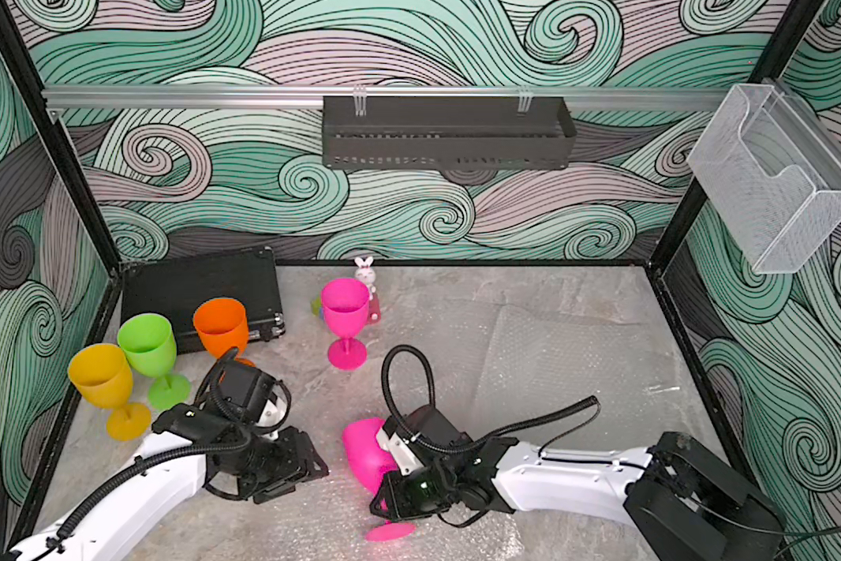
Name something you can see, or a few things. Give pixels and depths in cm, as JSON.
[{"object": "yellow wine glass wrapped", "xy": [101, 372], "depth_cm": 86.1}, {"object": "black hard case", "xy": [163, 286], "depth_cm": 126.2}, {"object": "small bunny figurine", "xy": [364, 271], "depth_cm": 112.0}]
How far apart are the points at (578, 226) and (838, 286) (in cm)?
47.8
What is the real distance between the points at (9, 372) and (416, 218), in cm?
79.2
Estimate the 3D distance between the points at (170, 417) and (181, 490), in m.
0.085
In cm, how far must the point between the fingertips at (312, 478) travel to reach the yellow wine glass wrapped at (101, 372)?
35.5
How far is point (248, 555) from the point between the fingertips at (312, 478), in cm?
15.8
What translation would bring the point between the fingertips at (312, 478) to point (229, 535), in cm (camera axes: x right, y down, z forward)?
-12.9, 10.0, 4.7
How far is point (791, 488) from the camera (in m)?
0.904
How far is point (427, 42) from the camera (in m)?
0.920
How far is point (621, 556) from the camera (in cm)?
84.8
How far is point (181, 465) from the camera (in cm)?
54.9
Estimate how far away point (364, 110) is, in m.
0.964
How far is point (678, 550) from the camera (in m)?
0.465
